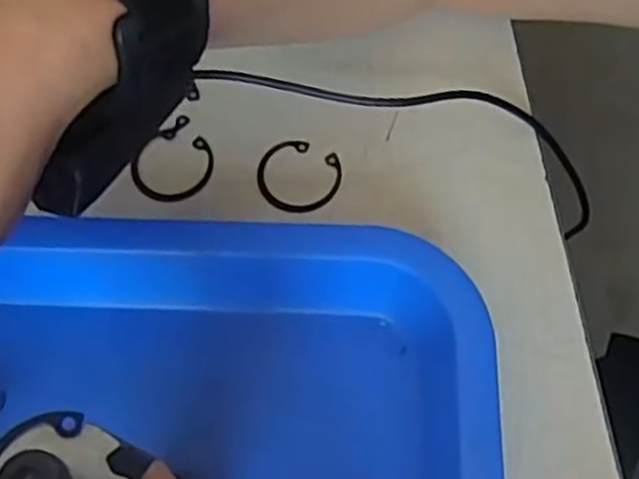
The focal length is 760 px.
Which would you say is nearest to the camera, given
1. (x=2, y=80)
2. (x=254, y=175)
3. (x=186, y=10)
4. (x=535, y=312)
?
(x=2, y=80)

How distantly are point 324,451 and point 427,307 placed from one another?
64mm

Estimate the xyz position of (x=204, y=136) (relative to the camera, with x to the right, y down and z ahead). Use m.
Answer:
(-0.051, -0.046, 0.342)

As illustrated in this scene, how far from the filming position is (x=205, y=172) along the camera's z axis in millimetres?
335

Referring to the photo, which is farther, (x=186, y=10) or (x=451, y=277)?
(x=451, y=277)

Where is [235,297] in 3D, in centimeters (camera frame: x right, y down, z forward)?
(-3.2, 2.2, 29.3)

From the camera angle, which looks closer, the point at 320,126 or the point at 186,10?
the point at 186,10

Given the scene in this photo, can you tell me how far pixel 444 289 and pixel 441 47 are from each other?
0.131 metres

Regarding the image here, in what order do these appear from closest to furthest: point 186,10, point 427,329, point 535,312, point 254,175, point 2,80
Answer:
point 2,80 < point 186,10 < point 427,329 < point 535,312 < point 254,175

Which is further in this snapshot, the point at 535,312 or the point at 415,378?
the point at 535,312

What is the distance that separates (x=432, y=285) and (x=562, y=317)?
0.211ft

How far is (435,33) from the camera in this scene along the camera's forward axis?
0.348m

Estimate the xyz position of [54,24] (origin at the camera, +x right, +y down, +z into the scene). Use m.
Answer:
(-0.067, -0.054, 0.195)

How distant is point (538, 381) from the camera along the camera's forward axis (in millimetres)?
295

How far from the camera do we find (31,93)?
19.4cm

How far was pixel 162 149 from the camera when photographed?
343 mm

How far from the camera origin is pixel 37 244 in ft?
0.940

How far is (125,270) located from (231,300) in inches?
1.64

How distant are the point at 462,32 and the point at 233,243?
15.1 cm

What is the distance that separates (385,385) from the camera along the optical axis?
280 mm

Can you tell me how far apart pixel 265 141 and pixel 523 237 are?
120 mm

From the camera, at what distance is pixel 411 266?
280mm

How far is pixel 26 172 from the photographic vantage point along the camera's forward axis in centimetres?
20.3
